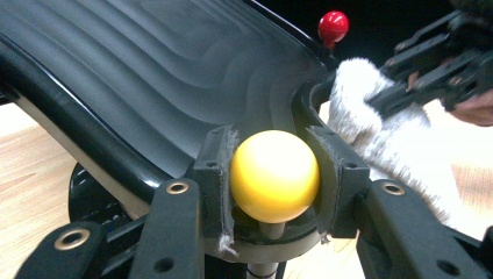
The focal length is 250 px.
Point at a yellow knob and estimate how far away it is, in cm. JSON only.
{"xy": [274, 176], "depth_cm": 7.8}
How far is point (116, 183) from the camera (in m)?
0.100
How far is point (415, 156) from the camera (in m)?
0.201
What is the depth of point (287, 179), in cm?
7.8
